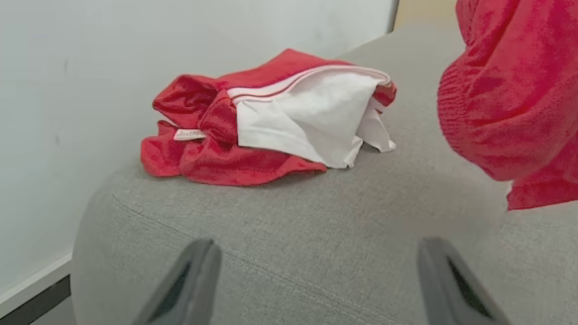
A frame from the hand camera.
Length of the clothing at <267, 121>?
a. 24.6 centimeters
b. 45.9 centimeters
a. 24.6 centimeters
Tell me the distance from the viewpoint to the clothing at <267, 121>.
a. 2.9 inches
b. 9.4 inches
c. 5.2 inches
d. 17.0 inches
d. 17.0 inches
